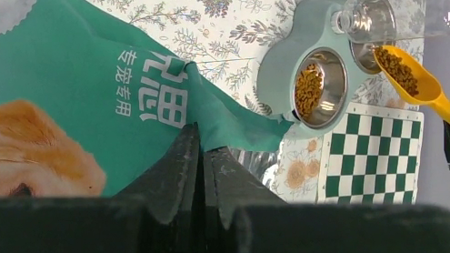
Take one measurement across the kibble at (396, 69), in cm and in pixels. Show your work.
Actual span ~ 9.4 cm
Edges: (374, 48), (418, 89)
Span in the image = sqrt((418 - 374)**2 + (89 - 48)**2) = 60 px
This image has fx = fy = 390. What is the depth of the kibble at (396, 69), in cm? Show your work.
Depth = focal length * actual span / span in the image = 390 * 9.4 / 60 = 61.1 cm
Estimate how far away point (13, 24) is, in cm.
16.5
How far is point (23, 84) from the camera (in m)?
0.160
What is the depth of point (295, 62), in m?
0.548
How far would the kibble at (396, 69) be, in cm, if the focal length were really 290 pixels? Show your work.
Depth = focal length * actual span / span in the image = 290 * 9.4 / 60 = 45.4 cm
